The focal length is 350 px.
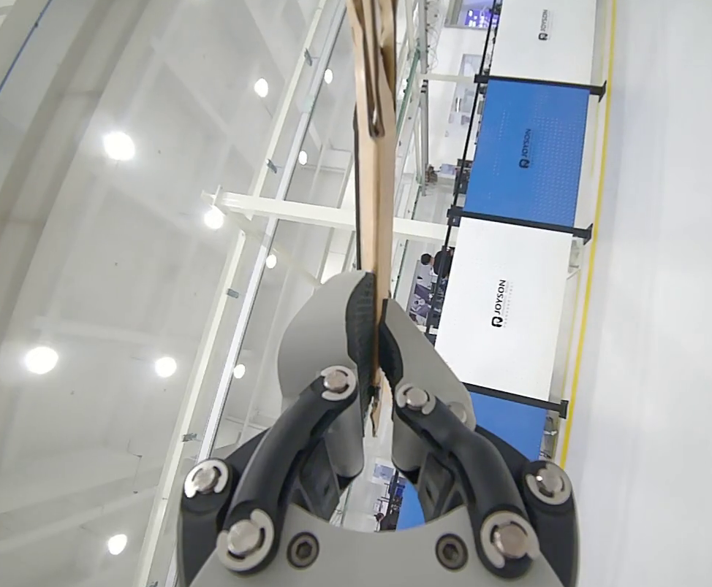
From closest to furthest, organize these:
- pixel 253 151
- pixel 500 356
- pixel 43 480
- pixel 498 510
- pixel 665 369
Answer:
pixel 498 510, pixel 665 369, pixel 500 356, pixel 43 480, pixel 253 151

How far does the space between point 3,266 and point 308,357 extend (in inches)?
187.17

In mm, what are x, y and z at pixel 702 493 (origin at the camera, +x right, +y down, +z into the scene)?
(1231, 708, 1061)

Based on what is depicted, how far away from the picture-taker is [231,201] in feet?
12.498

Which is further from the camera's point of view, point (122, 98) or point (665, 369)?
point (122, 98)

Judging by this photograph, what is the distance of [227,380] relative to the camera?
395.1 cm

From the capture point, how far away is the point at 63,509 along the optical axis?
3240mm

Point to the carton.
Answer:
(371, 111)

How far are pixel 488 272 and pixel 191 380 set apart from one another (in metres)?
3.349

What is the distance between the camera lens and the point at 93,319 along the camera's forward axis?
358.2 cm

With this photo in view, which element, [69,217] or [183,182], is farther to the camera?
[183,182]

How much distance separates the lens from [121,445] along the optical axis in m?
3.757

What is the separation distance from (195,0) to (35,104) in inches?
86.31

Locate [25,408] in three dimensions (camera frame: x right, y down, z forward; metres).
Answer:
(-3.082, 1.065, 3.195)

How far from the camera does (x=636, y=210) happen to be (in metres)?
2.011

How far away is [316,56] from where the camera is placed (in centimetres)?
497.2

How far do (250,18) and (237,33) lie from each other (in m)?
0.384

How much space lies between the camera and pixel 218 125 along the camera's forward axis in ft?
14.426
